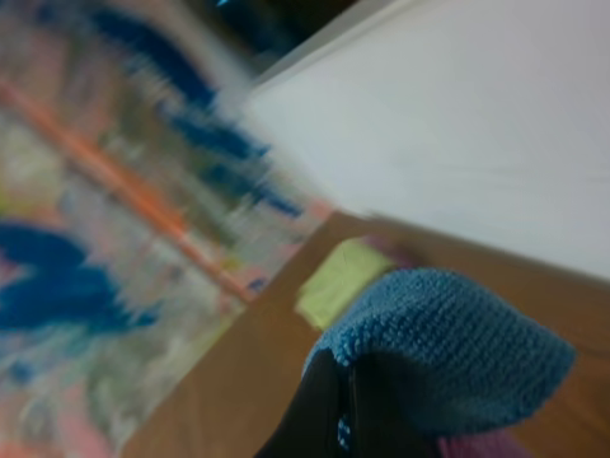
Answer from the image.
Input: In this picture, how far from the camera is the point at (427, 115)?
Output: ~49.7 centimetres
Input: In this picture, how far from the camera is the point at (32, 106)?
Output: ~110.1 centimetres
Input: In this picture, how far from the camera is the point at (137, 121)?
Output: ~116.9 centimetres
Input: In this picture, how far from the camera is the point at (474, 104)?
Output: ~40.8 centimetres
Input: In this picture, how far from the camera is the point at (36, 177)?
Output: ~113.2 centimetres
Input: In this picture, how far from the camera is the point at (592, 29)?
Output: ~25.3 centimetres
